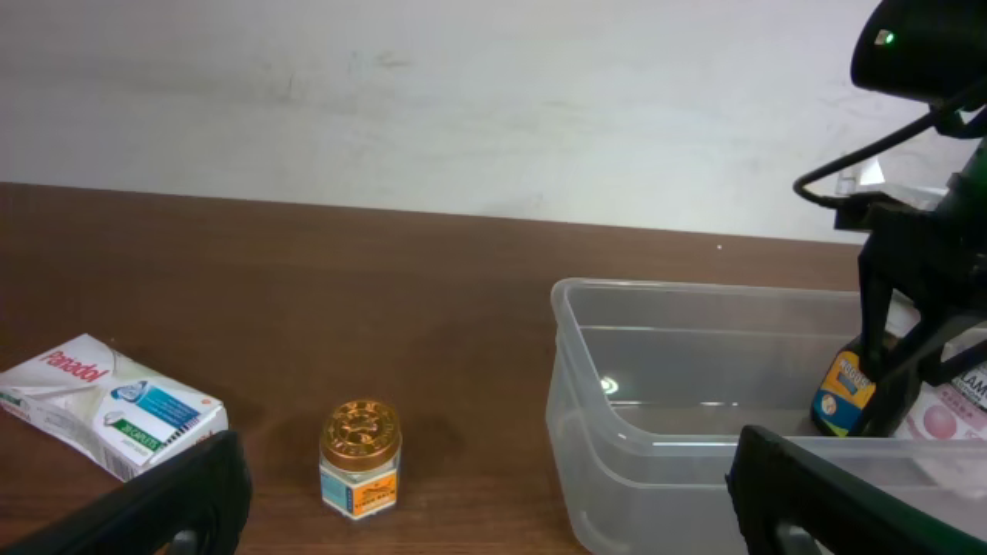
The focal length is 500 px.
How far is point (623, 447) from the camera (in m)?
0.212
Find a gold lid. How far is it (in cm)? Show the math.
Pixel: (361, 432)
Endpoints: (323, 435), (400, 435)
Span in the image = 400 − 323 = 77 px
Real span ≈ 3.7 cm
Distance from the camera = focal length × real span / span in the image = 500 × 3.7 / 77 = 24.0 cm
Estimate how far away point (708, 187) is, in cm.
64.4
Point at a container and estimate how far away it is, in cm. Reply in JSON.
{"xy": [707, 355], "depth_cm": 34.6}
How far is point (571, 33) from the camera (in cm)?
54.2
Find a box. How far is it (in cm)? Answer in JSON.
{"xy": [131, 417], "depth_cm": 25.6}
